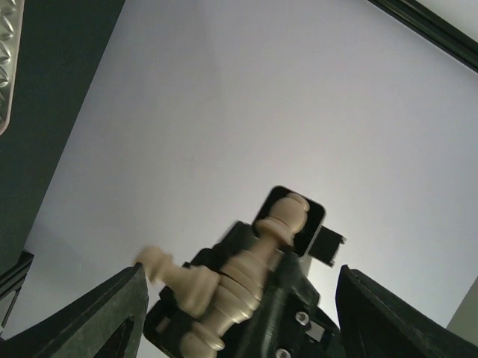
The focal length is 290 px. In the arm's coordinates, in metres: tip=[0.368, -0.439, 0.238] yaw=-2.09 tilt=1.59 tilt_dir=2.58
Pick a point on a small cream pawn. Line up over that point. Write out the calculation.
Small cream pawn: at (193, 285)
Spot straight below the gripper: (242, 282)
Gap right in the image ≈ -0.007 m
Gap up in the image ≈ 0.000 m
Image right, in the arm's axes = (cos(yaw), sin(yaw)) = (cos(-2.09), sin(-2.09)) = (-0.496, -0.868)
Image up, in the arm's axes = (-sin(yaw), cos(yaw)) = (0.868, -0.496)
Move = gap right × image right + gap up × image up = -0.007 × (-0.496, -0.868) + 0.000 × (0.868, -0.496) = (0.003, 0.006) m
New position = tip + move = (0.368, -0.439) + (0.003, 0.006) = (0.371, -0.433) m
Distance to move = √(0.003² + 0.006²) = 0.007 m
Already lined up (within 0.02 m)? 0.007 < 0.02, so yes
